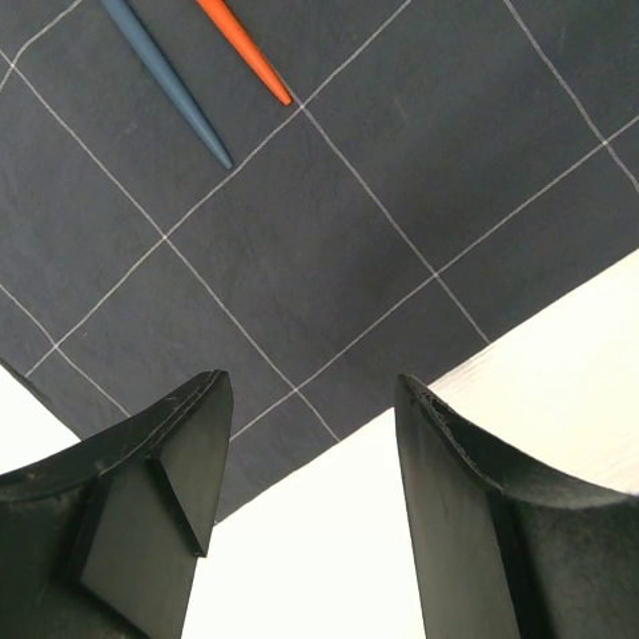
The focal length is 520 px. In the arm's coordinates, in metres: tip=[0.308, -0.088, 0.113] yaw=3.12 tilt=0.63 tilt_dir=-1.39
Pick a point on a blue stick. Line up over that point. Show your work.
Blue stick: at (192, 109)
Going straight down, the gripper lands at: (351, 301)
Error right in the image ≈ -0.072 m
Error up in the image ≈ 0.084 m
Image right, in the arm's axes = (cos(yaw), sin(yaw)) = (cos(3.12), sin(3.12)) = (-1.000, 0.022)
Image up, in the arm's axes = (-sin(yaw), cos(yaw)) = (-0.022, -1.000)
Move = error right × image right + error up × image up = -0.072 × (-1.000, 0.022) + 0.084 × (-0.022, -1.000) = (0.070, -0.086) m
Target = tip + move = (0.308, -0.088) + (0.070, -0.086) = (0.378, -0.174) m
Length of the move = √(0.070² + (-0.086)²) = 0.111 m
Lined up to begin with (within 0.02 m)? 0.111 ≥ 0.02, so no
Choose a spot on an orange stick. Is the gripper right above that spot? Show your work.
Orange stick: at (248, 53)
Going straight down, the gripper lands at: (351, 301)
Error right in the image ≈ -0.045 m
Error up in the image ≈ 0.106 m
Image right, in the arm's axes = (cos(yaw), sin(yaw)) = (cos(3.12), sin(3.12)) = (-1.000, 0.022)
Image up, in the arm's axes = (-sin(yaw), cos(yaw)) = (-0.022, -1.000)
Move = error right × image right + error up × image up = -0.045 × (-1.000, 0.022) + 0.106 × (-0.022, -1.000) = (0.043, -0.107) m
Target = tip + move = (0.308, -0.088) + (0.043, -0.107) = (0.351, -0.195) m
Length of the move = √(0.043² + (-0.107)²) = 0.115 m
Lined up (within 0.02 m)? 0.115 ≥ 0.02, so no
